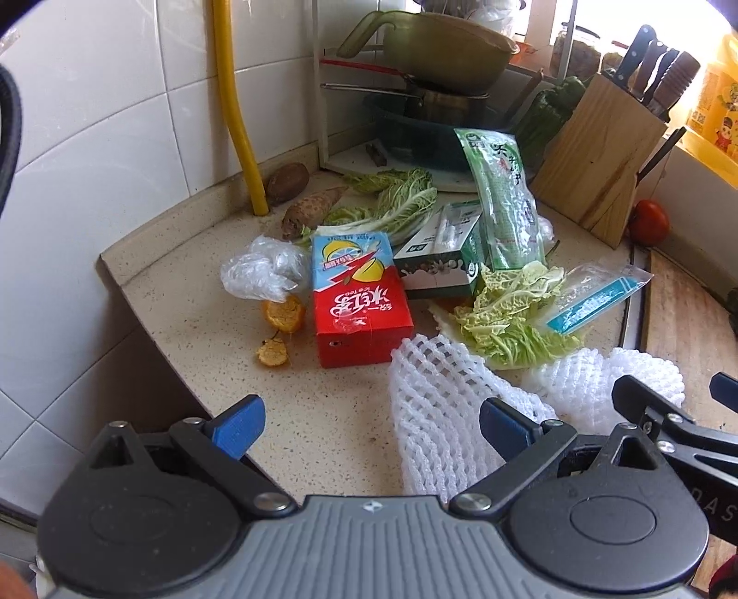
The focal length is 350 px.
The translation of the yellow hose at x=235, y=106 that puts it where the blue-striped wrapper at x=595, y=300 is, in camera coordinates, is 322 millimeters right, 206 millimeters down and 54 millimeters back.
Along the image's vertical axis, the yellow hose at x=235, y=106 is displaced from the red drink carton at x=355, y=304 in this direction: up.
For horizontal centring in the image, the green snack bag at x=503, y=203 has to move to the left.
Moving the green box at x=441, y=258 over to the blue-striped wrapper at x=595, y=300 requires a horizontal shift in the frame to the right.
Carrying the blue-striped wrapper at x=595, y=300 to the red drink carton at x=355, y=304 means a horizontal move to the left in the frame.
